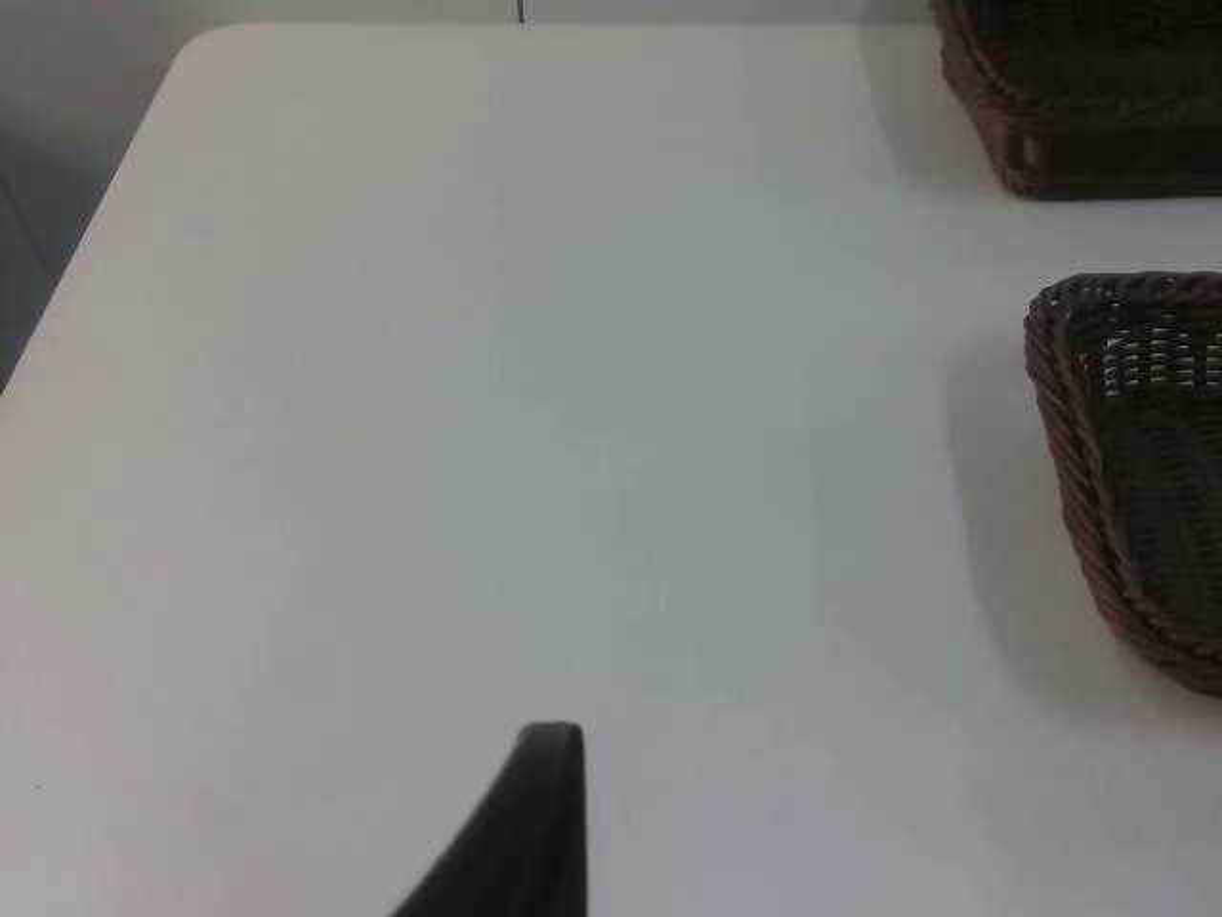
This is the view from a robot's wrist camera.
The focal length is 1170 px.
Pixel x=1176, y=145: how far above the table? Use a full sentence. Relative to the table, the height of pixel x=1176, y=145 is 1.7 inches.
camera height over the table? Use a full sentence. The camera is 15.5 inches above the table.
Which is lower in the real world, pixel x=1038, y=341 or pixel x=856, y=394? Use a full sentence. The one that's lower is pixel x=856, y=394.
